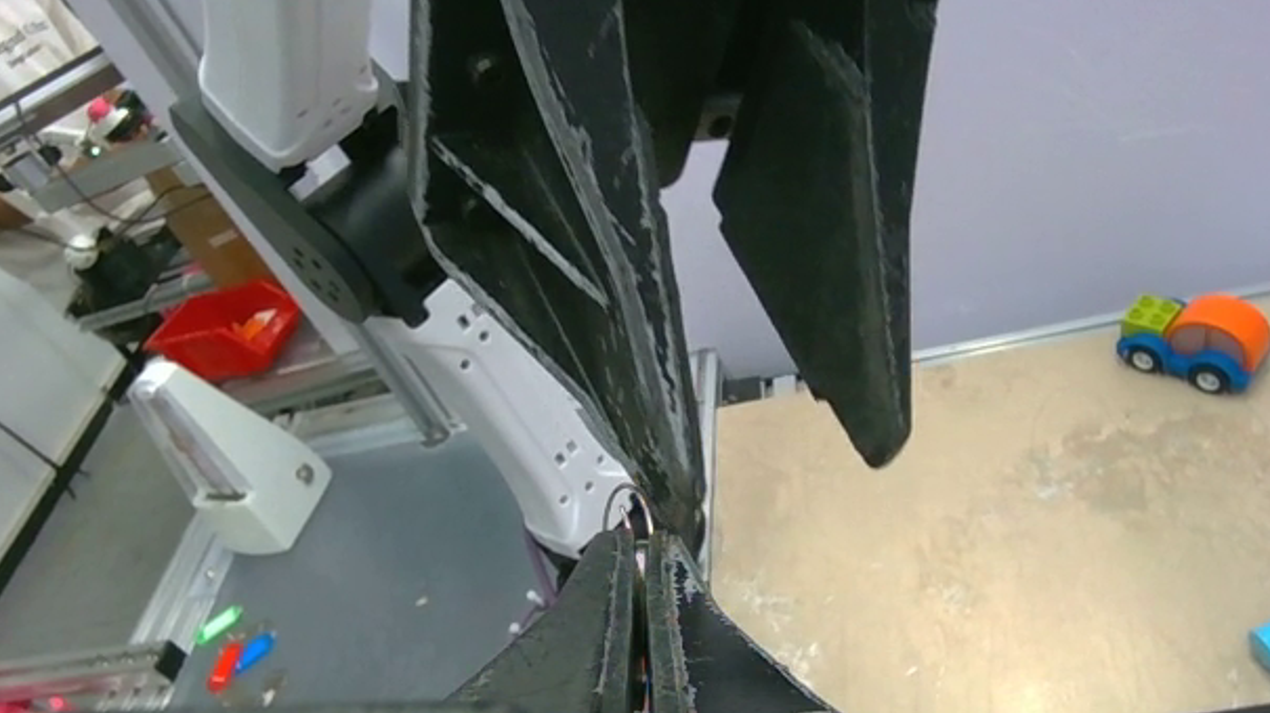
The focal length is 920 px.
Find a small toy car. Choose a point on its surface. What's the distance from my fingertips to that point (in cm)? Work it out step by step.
Where the fingertips would meet: at (639, 599), depth ≈ 14.8 cm
Small toy car: at (1199, 340), depth ≈ 66.0 cm
Ahead = object depth - fingertip depth = 66.0 - 14.8 = 51.2 cm
Right of the fingertips ≈ 40.2 cm
Down from the fingertips ≈ -9.7 cm
Total distance = √(ahead² + right² + down²) = √(51.2² + 40.2² + (-9.7)²) = 65.8 cm
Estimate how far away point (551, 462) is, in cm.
54.0
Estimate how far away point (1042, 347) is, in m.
0.76
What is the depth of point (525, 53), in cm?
12.7
